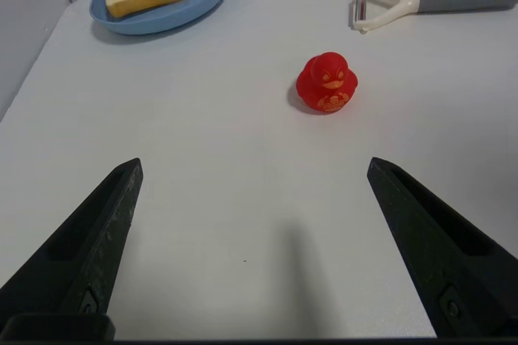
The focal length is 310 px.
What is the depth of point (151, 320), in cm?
17.0
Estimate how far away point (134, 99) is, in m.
0.305
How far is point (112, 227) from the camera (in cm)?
9.0
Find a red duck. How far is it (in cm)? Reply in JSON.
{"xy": [325, 84], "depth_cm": 22.0}
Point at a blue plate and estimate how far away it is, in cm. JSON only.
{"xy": [166, 17], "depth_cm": 35.7}
